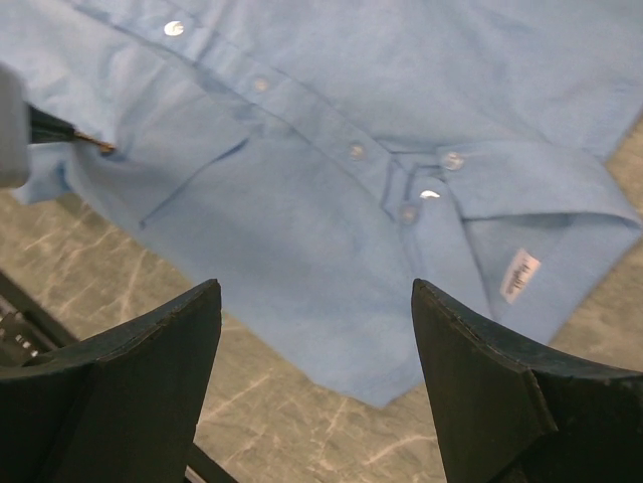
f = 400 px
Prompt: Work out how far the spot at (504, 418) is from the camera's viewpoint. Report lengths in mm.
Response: 69

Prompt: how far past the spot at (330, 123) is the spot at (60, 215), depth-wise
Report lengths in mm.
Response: 83

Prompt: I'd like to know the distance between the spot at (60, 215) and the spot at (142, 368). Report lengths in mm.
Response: 350

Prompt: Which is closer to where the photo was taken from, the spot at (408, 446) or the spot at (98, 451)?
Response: spot at (98, 451)

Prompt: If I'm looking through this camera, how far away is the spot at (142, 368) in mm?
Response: 86

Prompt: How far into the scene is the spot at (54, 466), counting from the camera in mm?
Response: 64

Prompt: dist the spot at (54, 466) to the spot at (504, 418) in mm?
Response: 76

